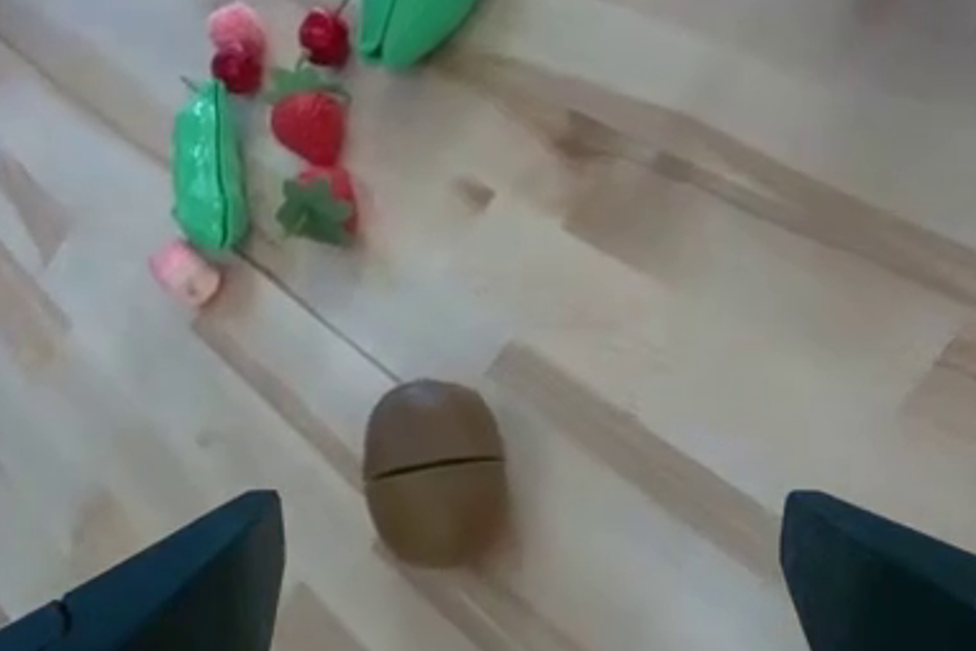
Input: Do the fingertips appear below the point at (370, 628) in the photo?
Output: No.
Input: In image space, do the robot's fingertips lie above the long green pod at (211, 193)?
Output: No.
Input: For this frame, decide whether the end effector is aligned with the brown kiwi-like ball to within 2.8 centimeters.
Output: No.
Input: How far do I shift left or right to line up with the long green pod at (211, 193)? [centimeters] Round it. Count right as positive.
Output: -13
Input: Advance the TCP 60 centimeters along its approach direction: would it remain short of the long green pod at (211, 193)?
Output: No.
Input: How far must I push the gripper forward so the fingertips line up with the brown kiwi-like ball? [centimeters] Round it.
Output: 15
